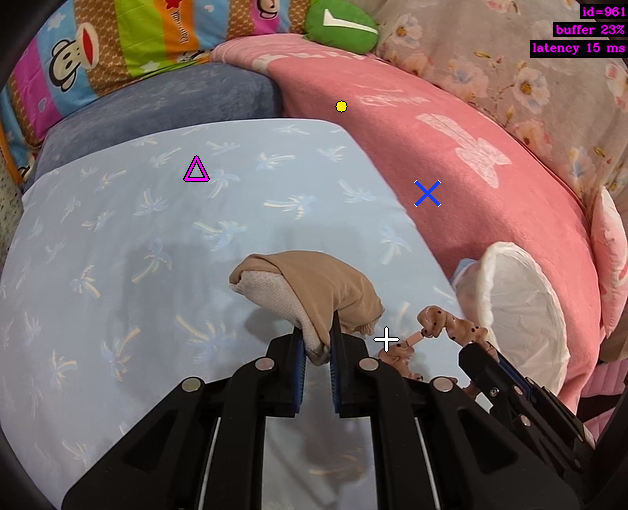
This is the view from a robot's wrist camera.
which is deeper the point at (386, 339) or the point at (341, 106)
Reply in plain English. The point at (341, 106) is the more distant one.
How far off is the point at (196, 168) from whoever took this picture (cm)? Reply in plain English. I'd estimate 27.1 centimeters.
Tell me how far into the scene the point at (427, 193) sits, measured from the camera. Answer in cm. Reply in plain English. Estimated at 39.5 centimeters.
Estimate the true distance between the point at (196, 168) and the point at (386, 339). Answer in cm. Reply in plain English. Close to 29.8 centimeters.
